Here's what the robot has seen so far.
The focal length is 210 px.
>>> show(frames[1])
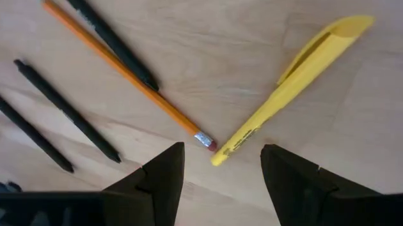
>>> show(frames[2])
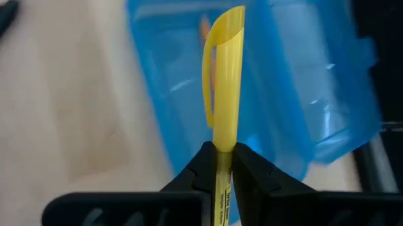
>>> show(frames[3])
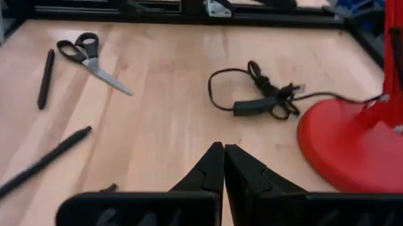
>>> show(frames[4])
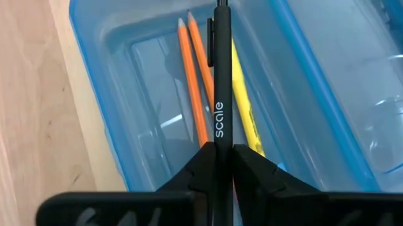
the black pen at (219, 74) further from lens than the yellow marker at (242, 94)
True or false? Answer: False.
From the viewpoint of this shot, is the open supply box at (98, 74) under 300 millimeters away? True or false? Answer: True.
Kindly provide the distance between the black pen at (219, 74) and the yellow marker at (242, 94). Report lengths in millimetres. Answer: 59 millimeters.
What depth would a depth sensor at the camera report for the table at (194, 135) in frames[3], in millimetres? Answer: 280 millimeters.
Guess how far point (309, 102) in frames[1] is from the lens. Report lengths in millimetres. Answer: 132 millimeters.
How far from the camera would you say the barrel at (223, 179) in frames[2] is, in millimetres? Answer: 95 millimeters.
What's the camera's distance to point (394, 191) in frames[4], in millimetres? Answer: 161 millimeters.
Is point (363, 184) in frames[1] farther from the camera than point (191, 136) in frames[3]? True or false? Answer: False.
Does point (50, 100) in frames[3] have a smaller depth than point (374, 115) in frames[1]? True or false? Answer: False.
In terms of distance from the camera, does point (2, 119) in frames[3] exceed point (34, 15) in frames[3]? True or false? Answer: False.
